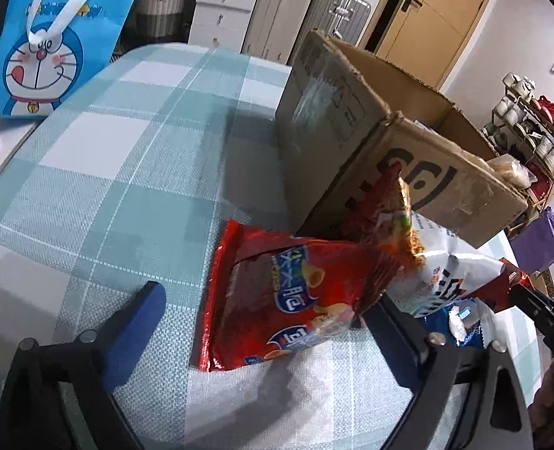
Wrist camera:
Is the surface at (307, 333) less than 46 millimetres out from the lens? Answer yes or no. no
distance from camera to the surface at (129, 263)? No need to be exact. That's 12 centimetres.
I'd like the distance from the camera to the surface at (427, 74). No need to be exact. Looks like 179 centimetres.
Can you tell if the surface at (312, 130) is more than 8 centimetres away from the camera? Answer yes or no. yes
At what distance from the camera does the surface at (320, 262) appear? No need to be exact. 10 centimetres, roughly.
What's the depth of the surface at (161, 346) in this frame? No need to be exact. Maybe 10 centimetres.
